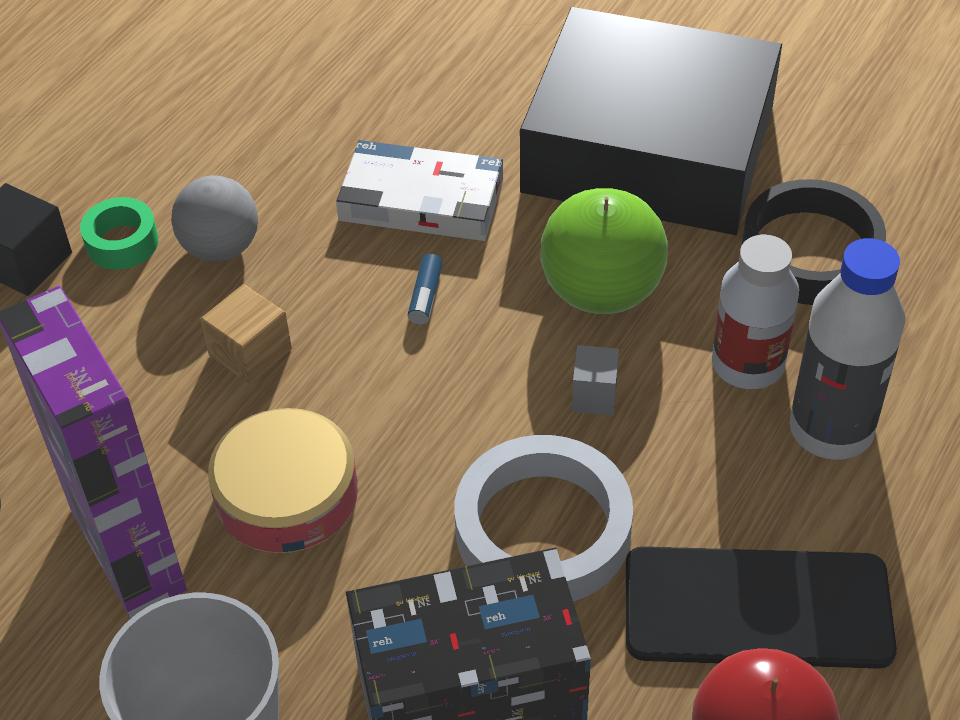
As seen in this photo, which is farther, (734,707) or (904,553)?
(904,553)

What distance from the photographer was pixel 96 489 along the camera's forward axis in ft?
2.75

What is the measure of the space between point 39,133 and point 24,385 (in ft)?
1.20

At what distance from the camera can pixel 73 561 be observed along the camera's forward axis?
37.74 inches

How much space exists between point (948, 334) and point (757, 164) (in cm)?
18.9

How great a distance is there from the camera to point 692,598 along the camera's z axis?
36.39 inches

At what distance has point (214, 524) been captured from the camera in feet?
3.19

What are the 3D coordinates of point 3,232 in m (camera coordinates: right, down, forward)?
(-0.307, -0.082, 1.065)

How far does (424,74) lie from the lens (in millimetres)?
1221

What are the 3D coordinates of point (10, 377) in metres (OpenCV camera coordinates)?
(-0.298, 0.011, 1.047)

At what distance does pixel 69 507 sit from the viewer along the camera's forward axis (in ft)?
3.22

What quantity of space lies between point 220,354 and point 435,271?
150 mm

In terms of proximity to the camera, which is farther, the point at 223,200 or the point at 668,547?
the point at 223,200

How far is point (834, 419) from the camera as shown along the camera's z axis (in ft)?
3.16

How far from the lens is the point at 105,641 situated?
925 millimetres

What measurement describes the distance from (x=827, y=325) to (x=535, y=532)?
0.676 ft
